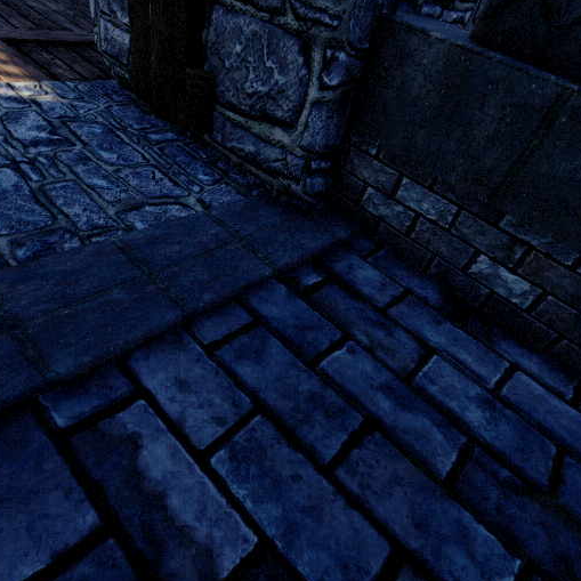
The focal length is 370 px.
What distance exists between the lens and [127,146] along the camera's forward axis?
2465 millimetres

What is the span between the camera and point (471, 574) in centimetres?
104

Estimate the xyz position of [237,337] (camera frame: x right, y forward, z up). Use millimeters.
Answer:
(-221, 1536, -202)

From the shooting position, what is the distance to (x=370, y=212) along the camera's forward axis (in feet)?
7.60

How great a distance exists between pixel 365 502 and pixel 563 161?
5.23 feet

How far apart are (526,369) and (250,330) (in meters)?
1.39

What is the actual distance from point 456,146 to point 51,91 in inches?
113

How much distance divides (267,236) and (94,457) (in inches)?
52.6

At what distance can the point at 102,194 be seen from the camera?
2017mm

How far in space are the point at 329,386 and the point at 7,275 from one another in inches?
53.0

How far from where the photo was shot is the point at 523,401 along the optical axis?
1.61 metres

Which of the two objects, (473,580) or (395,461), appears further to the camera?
(395,461)

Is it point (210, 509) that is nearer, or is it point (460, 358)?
point (210, 509)

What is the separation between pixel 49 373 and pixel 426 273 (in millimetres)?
1938

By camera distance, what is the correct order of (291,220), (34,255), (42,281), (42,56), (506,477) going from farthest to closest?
(42,56) > (291,220) > (34,255) > (42,281) > (506,477)

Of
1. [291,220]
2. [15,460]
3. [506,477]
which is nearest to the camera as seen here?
[15,460]

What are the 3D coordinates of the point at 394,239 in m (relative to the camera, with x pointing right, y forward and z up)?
(0.64, 2.27, 0.31)

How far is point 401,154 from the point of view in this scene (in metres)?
2.04

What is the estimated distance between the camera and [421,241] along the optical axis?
7.05 ft

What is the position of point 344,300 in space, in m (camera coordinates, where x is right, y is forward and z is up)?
(0.28, 1.88, -0.06)

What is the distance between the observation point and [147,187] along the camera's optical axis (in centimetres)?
216

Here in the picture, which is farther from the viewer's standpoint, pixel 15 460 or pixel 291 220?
pixel 291 220

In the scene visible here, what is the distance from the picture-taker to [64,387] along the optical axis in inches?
47.8
